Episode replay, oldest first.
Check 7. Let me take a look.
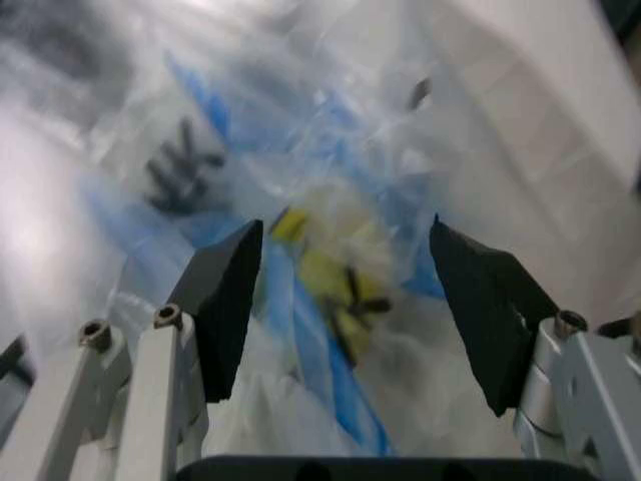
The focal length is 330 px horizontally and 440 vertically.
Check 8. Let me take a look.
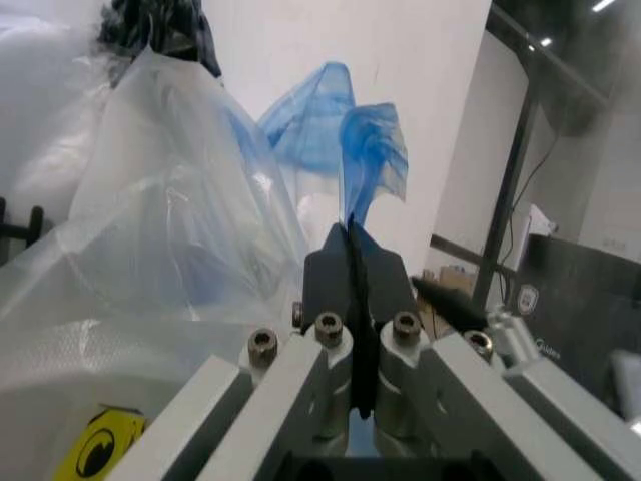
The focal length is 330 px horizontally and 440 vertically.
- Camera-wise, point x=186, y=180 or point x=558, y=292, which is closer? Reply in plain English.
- Point x=186, y=180, by the look of it.
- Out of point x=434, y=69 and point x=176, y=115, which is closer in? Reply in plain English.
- Point x=176, y=115 sits closer.
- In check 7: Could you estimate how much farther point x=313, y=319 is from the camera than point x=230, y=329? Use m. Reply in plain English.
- Something like 0.103 metres.
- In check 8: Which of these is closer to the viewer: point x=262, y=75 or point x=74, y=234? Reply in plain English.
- Going with point x=74, y=234.
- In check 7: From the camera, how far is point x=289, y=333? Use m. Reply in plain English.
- Its depth is about 0.196 metres.
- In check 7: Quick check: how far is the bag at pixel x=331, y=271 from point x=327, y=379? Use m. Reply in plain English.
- It's about 0.050 metres.
